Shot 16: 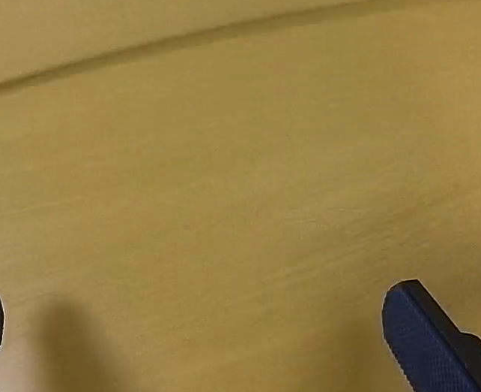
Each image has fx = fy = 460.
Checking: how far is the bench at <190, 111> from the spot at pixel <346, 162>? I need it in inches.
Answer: 2.2 inches
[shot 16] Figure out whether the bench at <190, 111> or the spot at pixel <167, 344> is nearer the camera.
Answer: The spot at pixel <167, 344>
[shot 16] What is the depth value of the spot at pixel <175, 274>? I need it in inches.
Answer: 5.2 inches
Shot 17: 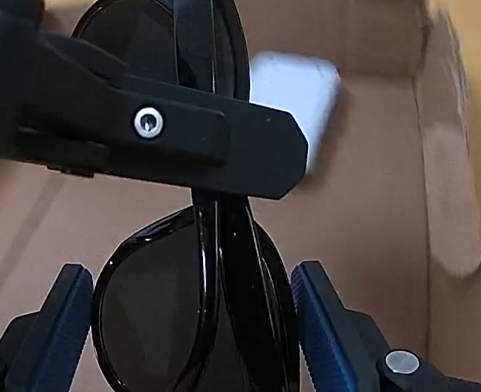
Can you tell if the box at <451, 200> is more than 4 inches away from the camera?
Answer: Yes
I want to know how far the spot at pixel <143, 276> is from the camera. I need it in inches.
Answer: 4.5 inches
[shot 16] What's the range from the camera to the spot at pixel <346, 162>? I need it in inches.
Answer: 5.9 inches
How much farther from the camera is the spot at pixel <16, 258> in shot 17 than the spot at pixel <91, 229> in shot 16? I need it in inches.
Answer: 5.4 inches
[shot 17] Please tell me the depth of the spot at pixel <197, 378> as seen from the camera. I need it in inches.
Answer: 4.0 inches
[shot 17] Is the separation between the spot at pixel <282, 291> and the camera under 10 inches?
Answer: Yes
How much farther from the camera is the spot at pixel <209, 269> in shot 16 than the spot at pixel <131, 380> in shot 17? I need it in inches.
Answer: 1.0 inches
